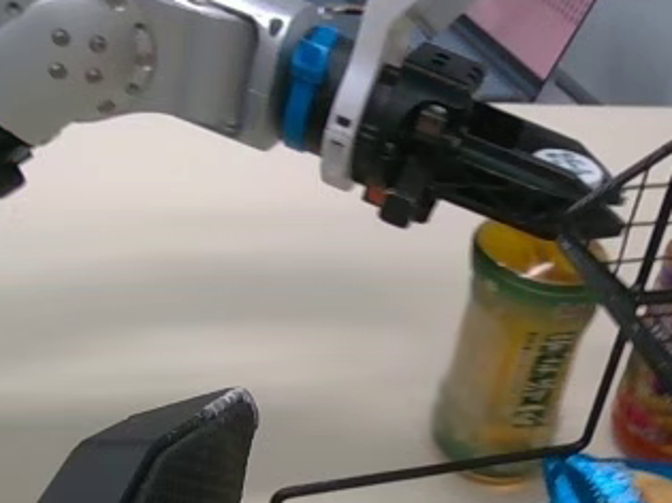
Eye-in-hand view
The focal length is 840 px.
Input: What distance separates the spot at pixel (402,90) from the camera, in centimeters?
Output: 30.1
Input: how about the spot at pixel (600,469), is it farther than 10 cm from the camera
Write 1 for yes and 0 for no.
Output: 1
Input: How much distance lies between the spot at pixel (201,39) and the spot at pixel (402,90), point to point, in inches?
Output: 2.8
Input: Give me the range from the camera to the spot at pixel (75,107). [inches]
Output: 12.5
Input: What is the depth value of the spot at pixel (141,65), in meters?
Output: 0.314
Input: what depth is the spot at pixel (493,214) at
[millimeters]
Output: 305
